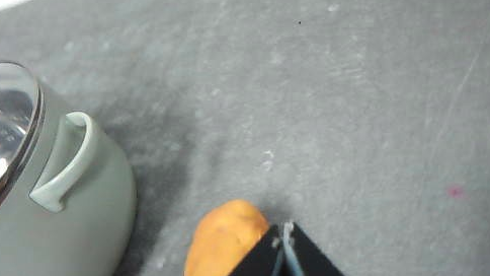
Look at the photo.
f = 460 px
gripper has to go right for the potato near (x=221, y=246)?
No

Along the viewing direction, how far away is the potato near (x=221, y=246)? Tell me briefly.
Somewhere near 29.9 centimeters.

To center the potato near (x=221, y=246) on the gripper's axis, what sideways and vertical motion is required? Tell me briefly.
The gripper should go 4.1 centimeters left and 9.6 centimeters down.

